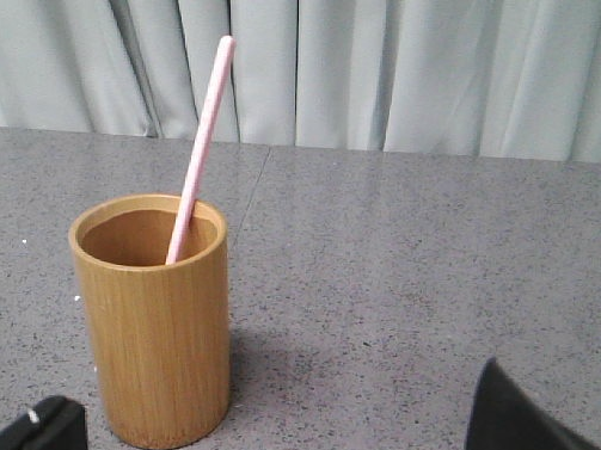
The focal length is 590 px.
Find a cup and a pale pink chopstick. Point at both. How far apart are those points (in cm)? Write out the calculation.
Cup: at (155, 315), depth ~ 29.6 cm
Pale pink chopstick: at (222, 62), depth ~ 31.6 cm
Offset in the image plane ~ 13.8 cm
Depth offset = 31.6 - 29.6 = 2.0 cm
Total distance = sqrt(offset in the image plane**2 + depth offset**2) = sqrt(13.8**2 + 2.0**2) = 13.9 cm
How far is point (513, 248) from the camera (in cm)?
53.9
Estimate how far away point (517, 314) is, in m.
0.46
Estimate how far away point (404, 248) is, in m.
0.54
